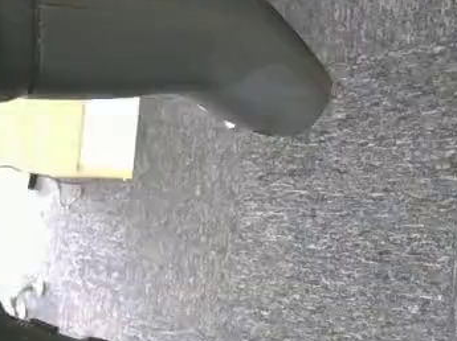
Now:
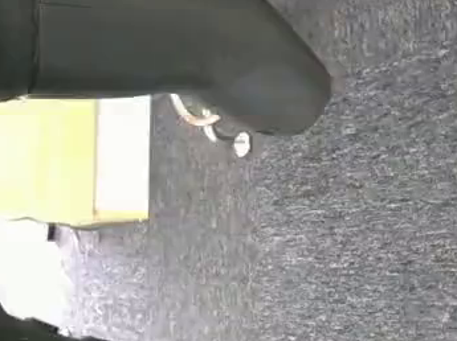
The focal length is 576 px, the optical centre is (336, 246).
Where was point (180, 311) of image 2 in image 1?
[157, 274]
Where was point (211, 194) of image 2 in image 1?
[197, 162]
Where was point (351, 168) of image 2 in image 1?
[338, 153]
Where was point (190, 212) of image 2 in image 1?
[174, 177]
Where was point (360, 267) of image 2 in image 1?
[338, 251]
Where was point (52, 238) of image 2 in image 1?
[33, 187]
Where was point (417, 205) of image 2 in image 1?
[399, 197]
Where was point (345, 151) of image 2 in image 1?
[333, 135]
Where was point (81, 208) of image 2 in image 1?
[65, 161]
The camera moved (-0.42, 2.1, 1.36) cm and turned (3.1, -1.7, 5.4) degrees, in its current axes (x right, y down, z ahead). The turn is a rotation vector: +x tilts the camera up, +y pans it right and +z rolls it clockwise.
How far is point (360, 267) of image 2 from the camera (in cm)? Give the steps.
Match in image 1: (338, 251)
Lens distortion: small
Corrected for the turn = (338, 251) rotated by (-3.1, 1.7, -5.4) degrees = (357, 281)
Shift in y = 281 − 267 = 14 px
Pixels from centre = 281 − 246 = 35 px
Depth = (focal length × move down − pixels from centre × move ahead) ÷ shift = (576 × 2.1 − 35 × 1.36) ÷ 14 = (1209.6 − 47.6) ÷ 14 = 1162 ÷ 14 = 83.0 cm
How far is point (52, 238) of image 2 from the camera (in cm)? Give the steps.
Match in image 1: (33, 187)
Lens distortion: small
Corrected for the turn = (33, 187) rotated by (-3.1, 1.7, -5.4) degrees = (53, 246)
Shift in y = 246 − 238 = 8 px, too small to triangulate
Depth by eye ≈ 170.7 cm
